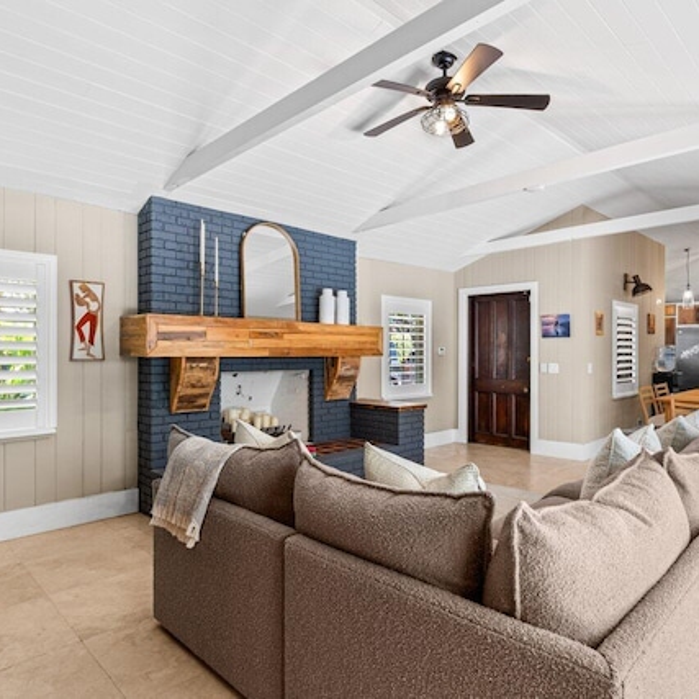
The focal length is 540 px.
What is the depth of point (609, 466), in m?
2.18
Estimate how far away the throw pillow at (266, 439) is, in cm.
251.1
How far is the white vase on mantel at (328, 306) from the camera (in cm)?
514.8
